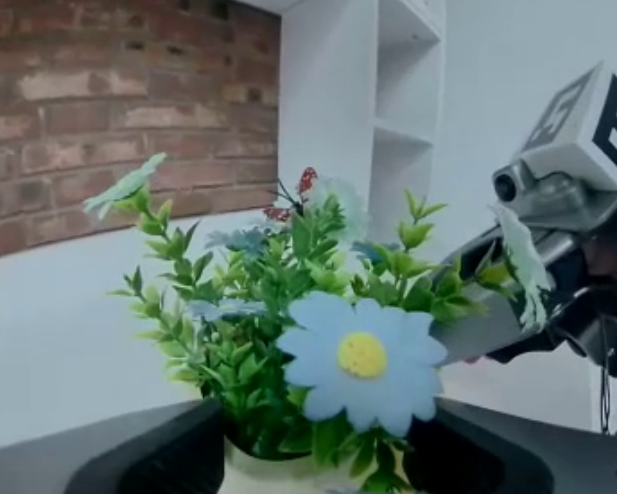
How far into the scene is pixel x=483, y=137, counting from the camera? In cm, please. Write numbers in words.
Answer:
Fifty-two centimetres
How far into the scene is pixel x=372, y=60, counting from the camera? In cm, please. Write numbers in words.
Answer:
Thirty-eight centimetres
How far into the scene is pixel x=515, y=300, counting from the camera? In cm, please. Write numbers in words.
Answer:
Ten centimetres
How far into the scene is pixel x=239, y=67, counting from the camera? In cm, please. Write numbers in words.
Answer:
Fifty-four centimetres
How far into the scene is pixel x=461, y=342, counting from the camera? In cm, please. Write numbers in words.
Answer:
Eleven centimetres
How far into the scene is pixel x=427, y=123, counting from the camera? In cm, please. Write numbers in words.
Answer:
Fifty-nine centimetres
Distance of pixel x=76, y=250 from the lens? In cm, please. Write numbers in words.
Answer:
Thirty-five centimetres
